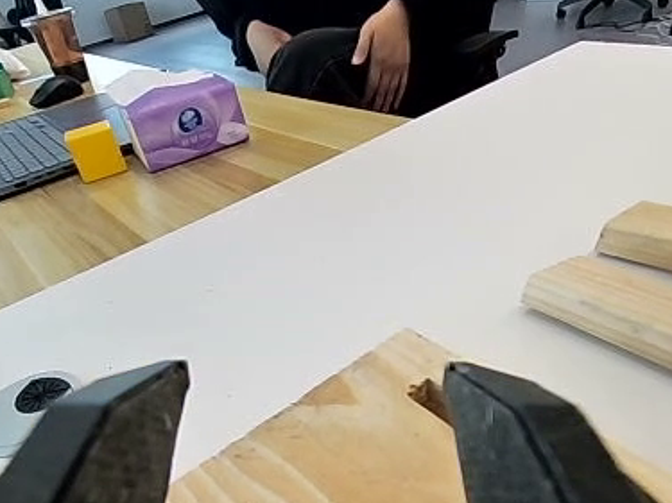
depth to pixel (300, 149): 0.570m
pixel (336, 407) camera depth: 0.210m
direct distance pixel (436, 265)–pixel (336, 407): 0.145m
